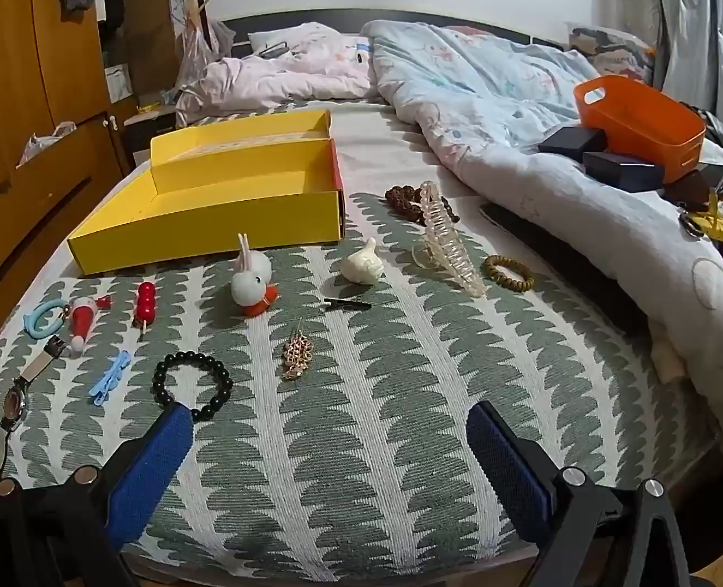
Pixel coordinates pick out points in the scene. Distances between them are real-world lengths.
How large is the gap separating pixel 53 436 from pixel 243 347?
7.45 inches

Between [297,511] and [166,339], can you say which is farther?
[166,339]

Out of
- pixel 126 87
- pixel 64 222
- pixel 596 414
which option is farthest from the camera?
pixel 126 87

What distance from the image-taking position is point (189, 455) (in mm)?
186

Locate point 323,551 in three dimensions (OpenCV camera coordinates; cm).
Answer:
(-1.9, 15.9, 16.4)

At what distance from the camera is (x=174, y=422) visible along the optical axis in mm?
87

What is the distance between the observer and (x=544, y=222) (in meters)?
0.346

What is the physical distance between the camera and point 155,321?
0.908ft

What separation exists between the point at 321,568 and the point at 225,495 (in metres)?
0.080

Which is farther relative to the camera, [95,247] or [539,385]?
[95,247]

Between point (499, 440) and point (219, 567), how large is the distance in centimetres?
20.6

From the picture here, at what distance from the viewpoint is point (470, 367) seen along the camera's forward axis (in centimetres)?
23.5

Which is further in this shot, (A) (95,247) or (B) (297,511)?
(A) (95,247)

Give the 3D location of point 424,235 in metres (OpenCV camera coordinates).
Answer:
(0.069, -0.063, 0.361)

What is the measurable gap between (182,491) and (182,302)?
0.610ft

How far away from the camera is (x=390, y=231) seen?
361 millimetres

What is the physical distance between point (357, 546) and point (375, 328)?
163mm

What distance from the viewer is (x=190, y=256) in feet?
1.072

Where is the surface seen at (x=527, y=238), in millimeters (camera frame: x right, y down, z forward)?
(218, -74, 401)

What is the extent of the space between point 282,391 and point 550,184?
34.2cm

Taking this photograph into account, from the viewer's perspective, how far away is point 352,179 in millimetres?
489

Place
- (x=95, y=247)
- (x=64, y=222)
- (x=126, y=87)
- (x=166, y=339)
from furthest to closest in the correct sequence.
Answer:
1. (x=126, y=87)
2. (x=64, y=222)
3. (x=95, y=247)
4. (x=166, y=339)

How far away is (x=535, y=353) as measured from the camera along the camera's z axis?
0.792 ft
